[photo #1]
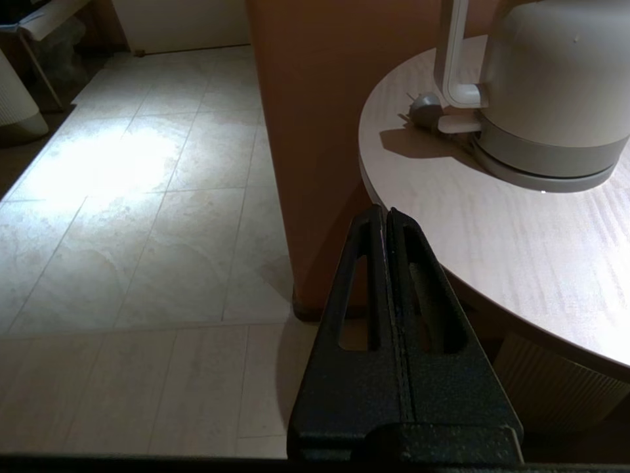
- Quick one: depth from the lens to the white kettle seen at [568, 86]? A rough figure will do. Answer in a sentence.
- The camera is 32 cm from the white kettle seen at [568, 86].
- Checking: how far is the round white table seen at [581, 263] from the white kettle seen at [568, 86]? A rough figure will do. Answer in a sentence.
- It comes to 14 cm.
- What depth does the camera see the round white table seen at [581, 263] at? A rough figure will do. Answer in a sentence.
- The round white table seen at [581, 263] sits about 33 cm away.
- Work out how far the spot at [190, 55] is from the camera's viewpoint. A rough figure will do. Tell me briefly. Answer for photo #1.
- Close to 270 cm.
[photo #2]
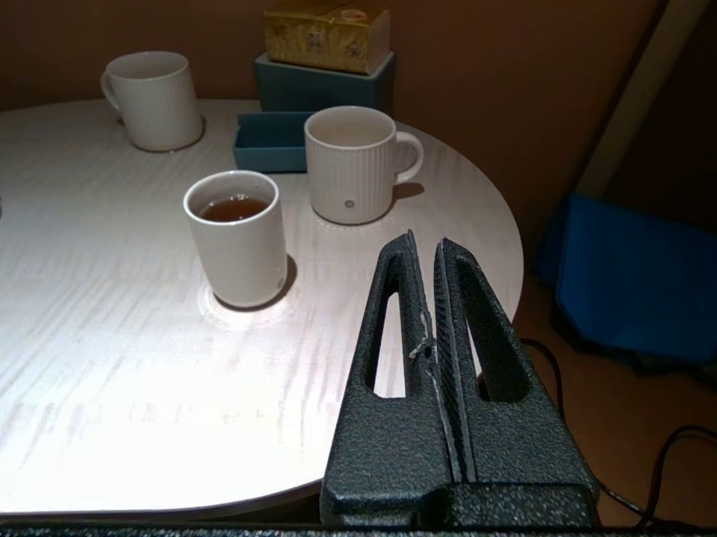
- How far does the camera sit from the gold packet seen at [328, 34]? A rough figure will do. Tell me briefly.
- 58 cm, roughly.
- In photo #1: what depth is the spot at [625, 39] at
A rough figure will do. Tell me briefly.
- Somewhere near 29 cm.
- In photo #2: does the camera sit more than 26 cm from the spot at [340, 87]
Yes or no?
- yes
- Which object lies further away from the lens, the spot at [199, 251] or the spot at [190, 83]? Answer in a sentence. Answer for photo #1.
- I'd go with the spot at [190, 83].
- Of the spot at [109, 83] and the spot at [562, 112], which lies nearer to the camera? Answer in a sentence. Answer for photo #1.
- The spot at [562, 112] is the nearer one.
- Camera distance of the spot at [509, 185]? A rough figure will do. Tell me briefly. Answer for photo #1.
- Looks like 40 cm.
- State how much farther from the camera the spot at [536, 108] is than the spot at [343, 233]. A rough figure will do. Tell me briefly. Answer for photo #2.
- Around 26 cm, I think.
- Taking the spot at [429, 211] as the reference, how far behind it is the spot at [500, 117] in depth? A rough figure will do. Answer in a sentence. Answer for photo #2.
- My estimate is 26 cm.
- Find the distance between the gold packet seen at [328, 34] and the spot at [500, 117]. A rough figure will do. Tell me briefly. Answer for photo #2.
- Just about 34 cm.
